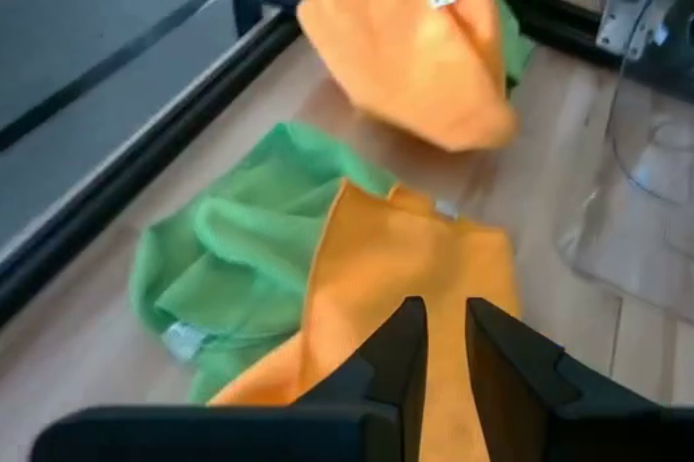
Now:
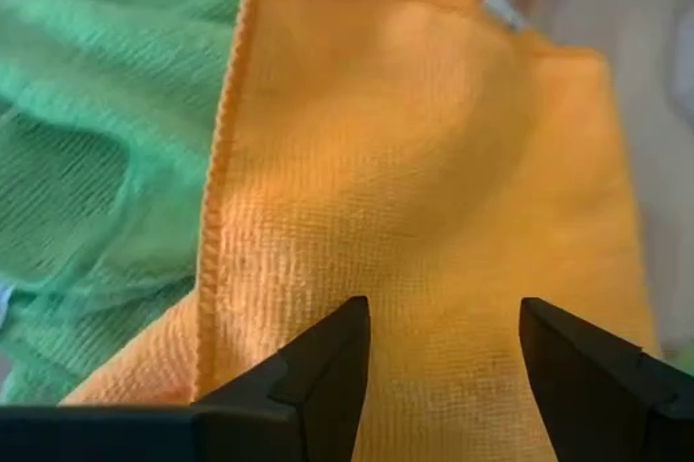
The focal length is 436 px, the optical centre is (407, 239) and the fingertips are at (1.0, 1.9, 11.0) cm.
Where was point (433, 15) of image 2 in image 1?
[409, 216]
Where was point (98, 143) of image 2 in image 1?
[244, 269]
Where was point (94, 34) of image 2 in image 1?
[250, 222]
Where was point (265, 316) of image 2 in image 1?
[333, 349]
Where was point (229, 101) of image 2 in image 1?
[319, 252]
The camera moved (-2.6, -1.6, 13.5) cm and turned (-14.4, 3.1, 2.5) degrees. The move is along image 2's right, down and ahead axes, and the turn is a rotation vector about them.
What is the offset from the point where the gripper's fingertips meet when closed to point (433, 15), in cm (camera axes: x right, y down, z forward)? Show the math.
In image 1: (409, 216)
Lens distortion: small
Without the rotation = (409, 216) rotated by (14.4, -3.1, -2.5) degrees = (381, 103)
Disparity in y = 103 − 15 = 88 px
Pixels from centre = 103 − 239 = -136 px
Depth = (focal length × move down − pixels from centre × move ahead) ÷ disparity = (436 × (-1.6) − (-136) × 13.5) ÷ 88 = (-697.6 − (-1836)) ÷ 88 = 1138.4 ÷ 88 = 12.9 cm
Right of the camera = (x − centre x) × depth ÷ focal length = (433 − 407) × 12.9 ÷ 436 = 0.8 cm
Down from the camera = (y − centre y) × depth ÷ focal length = (15 − 239) × 12.9 ÷ 436 = -6.6 cm
Offset = (right, down, depth) − fingertips = (0.8, -6.6, 12.9) − (1.0, 1.9, 11.0) = (-0.2, -8.5, 1.9) cm
Would the fingertips close on that exact spot? no
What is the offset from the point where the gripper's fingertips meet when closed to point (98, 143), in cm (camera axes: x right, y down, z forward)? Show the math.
In image 1: (244, 269)
Lens distortion: small
Without the rotation = (244, 269) rotated by (14.4, -3.1, -2.5) degrees = (213, 166)
Disparity in x = 213 − 98 = 115 px
Pixels from centre = 213 − 407 = -194 px
Depth = (focal length × move right − pixels from centre × move ahead) ÷ disparity = (436 × (-2.6) − (-194) × 13.5) ÷ 115 = (-1133.6 − (-2619)) ÷ 115 = 1485.4 ÷ 115 = 12.9 cm
Right of the camera = (x − centre x) × depth ÷ focal length = (98 − 407) × 12.9 ÷ 436 = -9.1 cm
Down from the camera = (y − centre y) × depth ÷ focal length = (143 − 239) × 12.9 ÷ 436 = -2.8 cm
Offset = (right, down, depth) − fingertips = (-9.1, -2.8, 12.9) − (1.0, 1.9, 11.0) = (-10.1, -4.7, 1.9) cm
Would the fingertips close on that exact spot? no
